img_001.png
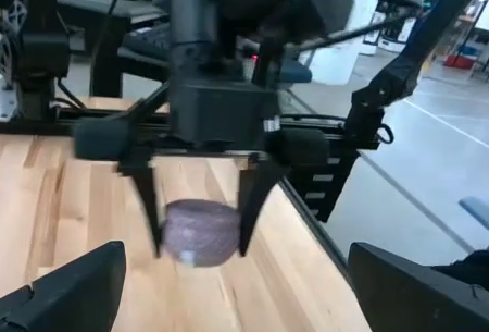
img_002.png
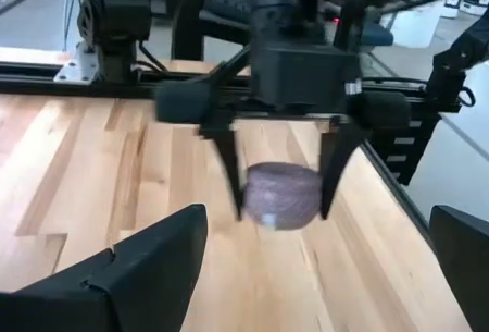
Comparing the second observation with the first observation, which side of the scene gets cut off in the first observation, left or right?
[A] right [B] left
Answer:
B
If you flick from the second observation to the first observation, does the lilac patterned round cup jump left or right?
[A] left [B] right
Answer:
A
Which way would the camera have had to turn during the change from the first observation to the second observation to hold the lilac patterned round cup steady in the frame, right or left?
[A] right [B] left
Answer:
A
